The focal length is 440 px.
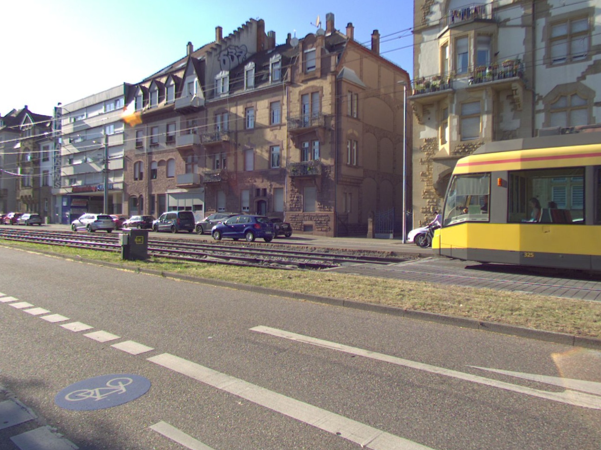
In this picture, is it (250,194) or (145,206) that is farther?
(145,206)

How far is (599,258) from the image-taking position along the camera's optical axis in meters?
9.79

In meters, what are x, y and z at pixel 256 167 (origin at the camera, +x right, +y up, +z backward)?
(-3.69, 4.67, -36.49)

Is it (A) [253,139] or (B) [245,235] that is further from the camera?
(A) [253,139]

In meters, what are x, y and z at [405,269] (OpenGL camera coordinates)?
(2.73, -1.13, -11.76)

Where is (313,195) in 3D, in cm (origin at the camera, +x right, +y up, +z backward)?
(96, 216, -3283)

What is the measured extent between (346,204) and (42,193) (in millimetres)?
52008

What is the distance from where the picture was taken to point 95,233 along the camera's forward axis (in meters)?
33.2

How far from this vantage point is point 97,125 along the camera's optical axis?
5343 cm

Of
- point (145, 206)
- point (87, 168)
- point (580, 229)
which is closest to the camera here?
point (580, 229)

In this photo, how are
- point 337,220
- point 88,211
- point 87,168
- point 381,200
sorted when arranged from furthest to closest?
point 88,211 → point 87,168 → point 381,200 → point 337,220

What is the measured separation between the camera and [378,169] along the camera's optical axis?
119 ft

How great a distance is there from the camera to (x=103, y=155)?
5283 cm

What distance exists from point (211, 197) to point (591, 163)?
33526 mm

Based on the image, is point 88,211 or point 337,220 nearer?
point 337,220

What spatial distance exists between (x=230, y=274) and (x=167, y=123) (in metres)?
38.5

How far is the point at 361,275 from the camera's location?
9.56m

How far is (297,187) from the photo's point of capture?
33.2m

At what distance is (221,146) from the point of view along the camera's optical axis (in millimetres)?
37938

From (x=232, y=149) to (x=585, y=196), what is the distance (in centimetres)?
3118

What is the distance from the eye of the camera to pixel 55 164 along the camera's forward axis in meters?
58.8

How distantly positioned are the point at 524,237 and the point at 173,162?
38399mm

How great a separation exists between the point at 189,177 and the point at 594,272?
35.4m
